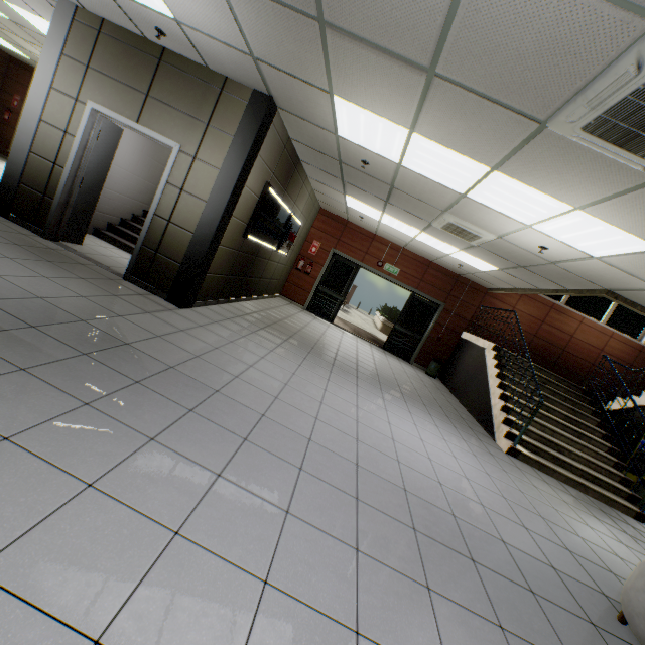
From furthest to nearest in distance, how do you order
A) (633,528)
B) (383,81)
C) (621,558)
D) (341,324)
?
1. (341,324)
2. (633,528)
3. (621,558)
4. (383,81)

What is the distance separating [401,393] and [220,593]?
17.7ft

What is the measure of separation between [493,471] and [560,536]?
1.07 m

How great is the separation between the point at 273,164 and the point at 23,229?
4039mm

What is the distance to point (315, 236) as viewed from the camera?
35.2 feet

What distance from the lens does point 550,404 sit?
738 centimetres

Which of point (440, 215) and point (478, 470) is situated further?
point (440, 215)

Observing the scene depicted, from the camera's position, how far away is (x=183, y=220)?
4.80 m

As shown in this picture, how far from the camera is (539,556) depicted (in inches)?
119

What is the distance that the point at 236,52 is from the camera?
12.4 ft

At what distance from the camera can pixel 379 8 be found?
2.28 m

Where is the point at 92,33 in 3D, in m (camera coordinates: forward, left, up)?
(4.65, 3.32, 4.17)

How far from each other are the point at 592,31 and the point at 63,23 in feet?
21.5

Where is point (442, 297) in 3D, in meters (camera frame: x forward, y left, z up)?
(10.52, -3.93, 0.81)

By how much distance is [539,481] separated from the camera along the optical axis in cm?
524

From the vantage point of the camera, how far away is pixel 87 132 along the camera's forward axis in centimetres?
482

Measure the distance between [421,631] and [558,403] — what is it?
743 cm

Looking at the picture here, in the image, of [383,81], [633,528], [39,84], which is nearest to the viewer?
[383,81]

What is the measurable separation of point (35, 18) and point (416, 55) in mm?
7943

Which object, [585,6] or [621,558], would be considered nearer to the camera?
[585,6]

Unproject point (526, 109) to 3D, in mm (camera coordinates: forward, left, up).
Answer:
(2514, -1591, 1661)

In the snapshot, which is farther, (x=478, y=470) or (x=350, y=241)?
(x=350, y=241)

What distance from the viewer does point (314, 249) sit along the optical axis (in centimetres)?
1078
